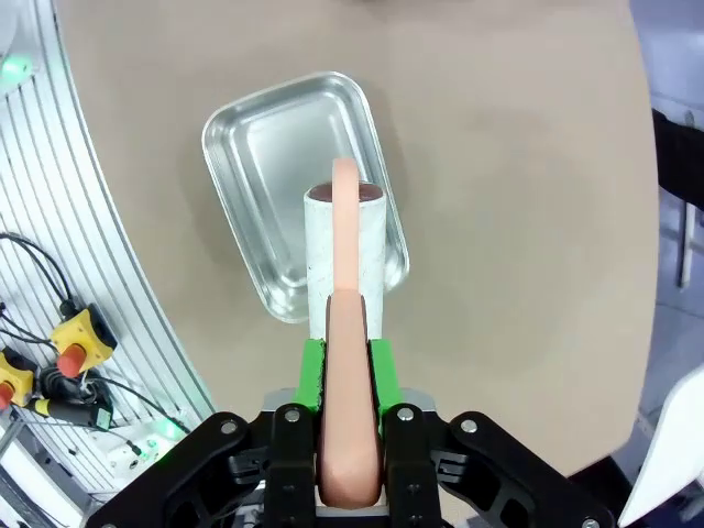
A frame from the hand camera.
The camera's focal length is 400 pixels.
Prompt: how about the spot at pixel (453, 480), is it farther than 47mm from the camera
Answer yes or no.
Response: yes

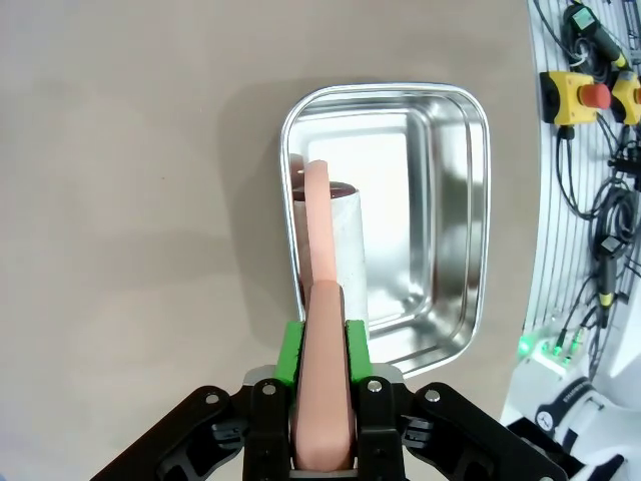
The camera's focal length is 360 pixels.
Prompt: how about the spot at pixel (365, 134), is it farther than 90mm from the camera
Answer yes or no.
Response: yes

